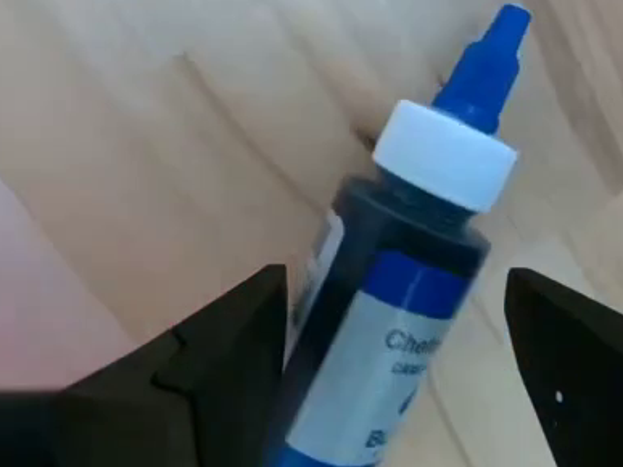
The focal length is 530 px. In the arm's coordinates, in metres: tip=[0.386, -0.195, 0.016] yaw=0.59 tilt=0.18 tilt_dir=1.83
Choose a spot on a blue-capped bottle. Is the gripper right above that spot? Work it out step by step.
Blue-capped bottle: pixel (401, 252)
Going straight down, the gripper lands at: (401, 288)
Gap right in the picture ≈ -0.002 m
Gap up in the picture ≈ 0.012 m
Picture right, in the arm's axes = (cos(yaw), sin(yaw)) = (cos(0.59), sin(0.59)) = (0.831, 0.556)
Picture up, in the arm's axes = (-sin(yaw), cos(yaw)) = (-0.556, 0.831)
Move = gap right · picture right + gap up · picture up = -0.002 · (0.831, 0.556) + 0.012 · (-0.556, 0.831) = (-0.008, 0.009) m
Goal = tip + move = (0.386, -0.195) + (-0.008, 0.009) = (0.378, -0.186) m
Distance to move = √((-0.008)² + 0.009²) = 0.012 m
Lined up (within 0.02 m)? 0.012 < 0.02, so yes
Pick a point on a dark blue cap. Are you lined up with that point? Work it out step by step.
Dark blue cap: pixel (475, 90)
Going straight down, the gripper lands at: (401, 288)
Gap right in the picture ≈ 0.012 m
Gap up in the picture ≈ 0.040 m
Picture right, in the arm's axes = (cos(yaw), sin(yaw)) = (cos(0.59), sin(0.59)) = (0.831, 0.556)
Picture up, in the arm's axes = (-sin(yaw), cos(yaw)) = (-0.556, 0.831)
Move = gap right · picture right + gap up · picture up = 0.012 · (0.831, 0.556) + 0.040 · (-0.556, 0.831) = (-0.012, 0.040) m
Goal = tip + move = (0.386, -0.195) + (-0.012, 0.040) = (0.374, -0.155) m
Distance to move = √((-0.012)² + 0.040²) = 0.042 m
Lined up (within 0.02 m)? 0.042 ≥ 0.02, so no
